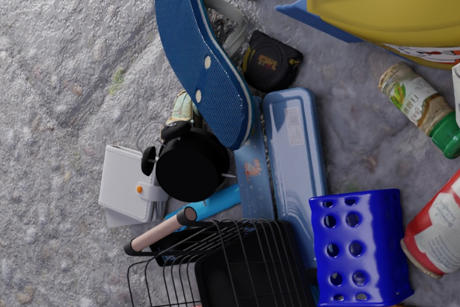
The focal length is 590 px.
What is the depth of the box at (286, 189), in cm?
69.1
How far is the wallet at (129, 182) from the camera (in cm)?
82.5
